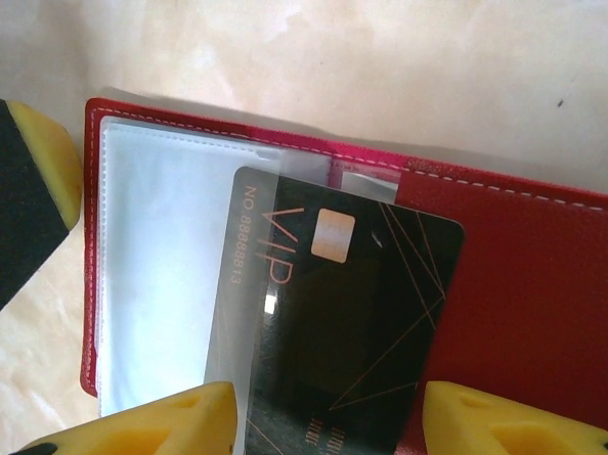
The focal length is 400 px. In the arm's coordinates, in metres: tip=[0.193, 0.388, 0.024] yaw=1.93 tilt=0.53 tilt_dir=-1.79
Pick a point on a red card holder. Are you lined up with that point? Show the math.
Red card holder: pixel (531, 276)
Where the gripper would land: (342, 388)
Gap right in the image ≈ 0.039 m
Gap up in the image ≈ 0.031 m
Image right, in the arm's axes = (cos(yaw), sin(yaw)) = (cos(1.93), sin(1.93)) = (-0.352, 0.936)
Image up, in the arm's axes = (-sin(yaw), cos(yaw)) = (-0.936, -0.352)
Move = gap right × image right + gap up × image up = 0.039 × (-0.352, 0.936) + 0.031 × (-0.936, -0.352) = (-0.043, 0.026) m
New position = tip + move = (0.193, 0.388) + (-0.043, 0.026) = (0.150, 0.414) m
Length of the move = √((-0.043)² + 0.026²) = 0.050 m
Lined up (within 0.02 m)? 0.050 ≥ 0.02, so no
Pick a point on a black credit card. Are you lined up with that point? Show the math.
Black credit card: pixel (337, 308)
Where the gripper would land: (342, 388)
Gap right in the image ≈ -0.002 m
Gap up in the image ≈ 0.021 m
Image right, in the arm's axes = (cos(yaw), sin(yaw)) = (cos(1.93), sin(1.93)) = (-0.352, 0.936)
Image up, in the arm's axes = (-sin(yaw), cos(yaw)) = (-0.936, -0.352)
Move = gap right × image right + gap up × image up = -0.002 × (-0.352, 0.936) + 0.021 × (-0.936, -0.352) = (-0.019, -0.009) m
New position = tip + move = (0.193, 0.388) + (-0.019, -0.009) = (0.174, 0.379) m
Length of the move = √((-0.019)² + (-0.009)²) = 0.021 m
Lined up (within 0.02 m)? 0.021 ≥ 0.02, so no
